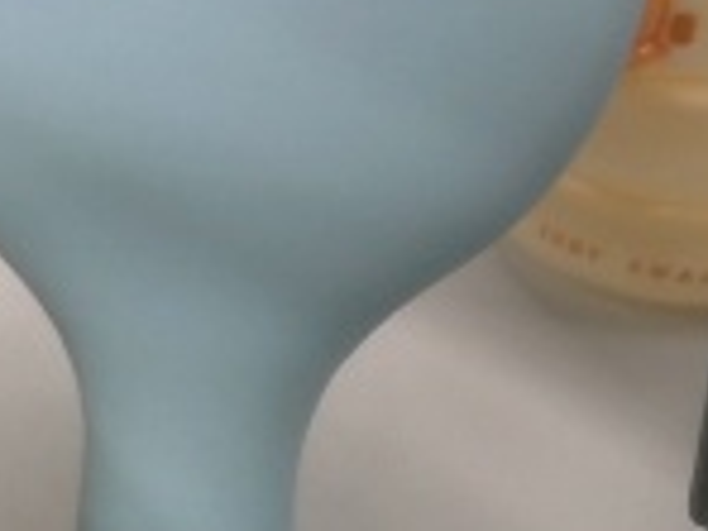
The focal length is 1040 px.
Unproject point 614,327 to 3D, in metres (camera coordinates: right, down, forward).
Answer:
(0.057, 0.014, 0.245)

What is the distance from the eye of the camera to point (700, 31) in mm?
179

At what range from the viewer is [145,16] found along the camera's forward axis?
87mm

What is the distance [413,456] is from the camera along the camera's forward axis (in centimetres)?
22.8

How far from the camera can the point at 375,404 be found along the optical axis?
237 mm

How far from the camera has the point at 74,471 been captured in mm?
232

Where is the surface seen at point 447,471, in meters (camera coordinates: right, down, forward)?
(0.019, 0.044, 0.226)

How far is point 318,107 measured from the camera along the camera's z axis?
8.9cm

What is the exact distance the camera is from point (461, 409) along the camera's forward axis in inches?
9.24

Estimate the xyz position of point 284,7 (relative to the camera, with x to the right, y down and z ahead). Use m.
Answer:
(-0.005, -0.019, 0.075)

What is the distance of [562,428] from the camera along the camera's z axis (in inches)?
9.06

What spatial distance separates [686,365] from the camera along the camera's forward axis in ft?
0.779
